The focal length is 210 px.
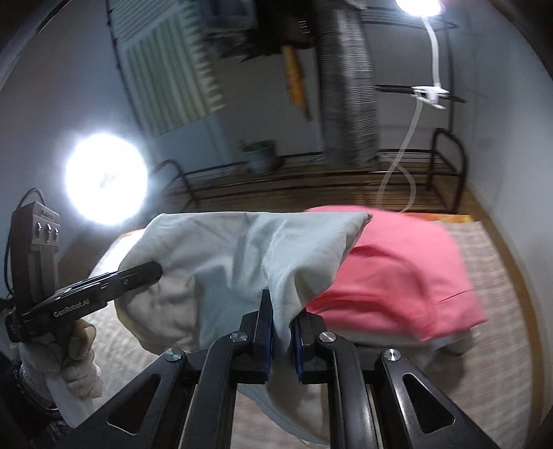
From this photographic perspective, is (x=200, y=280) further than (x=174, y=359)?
Yes

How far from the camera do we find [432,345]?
6.79 inches

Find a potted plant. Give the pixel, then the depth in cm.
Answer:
(259, 155), 81.0 cm

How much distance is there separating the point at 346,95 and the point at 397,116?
90.8 centimetres

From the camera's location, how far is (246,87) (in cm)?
105.9

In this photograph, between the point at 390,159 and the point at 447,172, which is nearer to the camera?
the point at 447,172

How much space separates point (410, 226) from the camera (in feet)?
0.936

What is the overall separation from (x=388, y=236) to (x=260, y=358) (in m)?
0.262

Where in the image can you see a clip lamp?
(419,7)

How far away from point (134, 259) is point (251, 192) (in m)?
1.089

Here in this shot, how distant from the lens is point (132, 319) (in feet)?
0.475

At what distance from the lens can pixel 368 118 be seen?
1.713ft

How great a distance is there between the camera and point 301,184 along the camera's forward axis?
1162 millimetres

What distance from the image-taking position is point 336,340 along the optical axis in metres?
0.074

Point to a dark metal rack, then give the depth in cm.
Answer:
(347, 184), 108.5 cm

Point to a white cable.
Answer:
(408, 137)

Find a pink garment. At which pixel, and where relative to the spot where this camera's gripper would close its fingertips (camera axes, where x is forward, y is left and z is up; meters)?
(397, 276), offset (0.092, -0.139, -0.007)

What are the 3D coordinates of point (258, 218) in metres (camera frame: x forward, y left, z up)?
(0.165, 0.016, 0.017)

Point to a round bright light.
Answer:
(106, 180)

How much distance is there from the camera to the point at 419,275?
8.39 inches

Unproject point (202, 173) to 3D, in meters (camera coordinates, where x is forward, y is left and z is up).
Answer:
(1.546, 0.599, 0.520)

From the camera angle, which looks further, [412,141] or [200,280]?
[412,141]

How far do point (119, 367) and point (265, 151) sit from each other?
2.767ft
